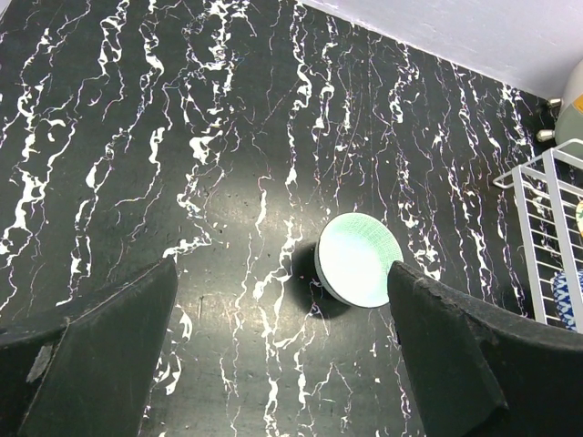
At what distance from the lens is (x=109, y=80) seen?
1.452 ft

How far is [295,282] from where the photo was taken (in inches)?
16.91

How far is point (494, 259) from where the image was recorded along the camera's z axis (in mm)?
557

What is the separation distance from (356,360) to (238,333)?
0.479ft

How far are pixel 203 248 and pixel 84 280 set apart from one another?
12.4 centimetres

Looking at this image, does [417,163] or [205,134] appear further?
[417,163]

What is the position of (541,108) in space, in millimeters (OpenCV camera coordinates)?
(559, -244, 768)

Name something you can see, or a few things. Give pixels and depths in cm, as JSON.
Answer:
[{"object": "mint bowl", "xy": [361, 259], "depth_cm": 44.2}]

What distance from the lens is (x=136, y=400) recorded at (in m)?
0.102

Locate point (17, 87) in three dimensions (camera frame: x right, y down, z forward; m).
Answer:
(-0.303, -0.151, 0.401)

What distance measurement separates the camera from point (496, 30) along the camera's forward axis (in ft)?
2.160

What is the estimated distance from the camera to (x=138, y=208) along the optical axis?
1.306 feet

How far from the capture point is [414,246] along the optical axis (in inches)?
20.14

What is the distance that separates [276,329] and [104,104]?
337mm

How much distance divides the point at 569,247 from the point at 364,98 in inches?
14.12

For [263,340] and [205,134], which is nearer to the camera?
[263,340]

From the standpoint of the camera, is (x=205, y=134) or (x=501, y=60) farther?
(x=501, y=60)

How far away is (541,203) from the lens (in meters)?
0.649
